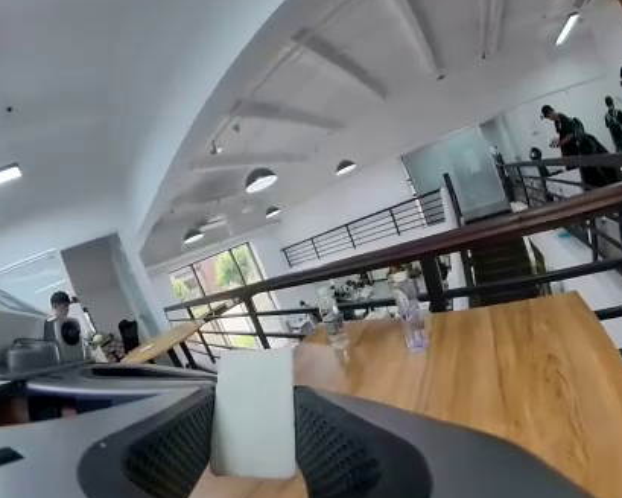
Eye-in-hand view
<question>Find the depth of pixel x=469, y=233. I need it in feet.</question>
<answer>About 2.5 feet</answer>
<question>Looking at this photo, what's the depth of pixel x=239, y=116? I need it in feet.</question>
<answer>About 10.6 feet</answer>
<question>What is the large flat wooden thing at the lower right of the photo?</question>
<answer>A wooden table top</answer>
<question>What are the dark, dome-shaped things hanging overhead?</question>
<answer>Ceiling lamps</answer>
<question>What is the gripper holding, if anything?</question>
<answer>The gripper is holding a pale, roughly rectangular block-like object between its two fingers.</answer>
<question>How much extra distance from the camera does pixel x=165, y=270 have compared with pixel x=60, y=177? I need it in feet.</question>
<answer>About 9.4 feet</answer>
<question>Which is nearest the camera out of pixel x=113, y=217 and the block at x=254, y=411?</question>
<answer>The block at x=254, y=411</answer>
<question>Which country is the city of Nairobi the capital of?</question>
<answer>Nairobi is the capital of Kenya.</answer>
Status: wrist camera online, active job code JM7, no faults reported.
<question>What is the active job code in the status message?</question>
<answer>The active job code is JM7.</answer>
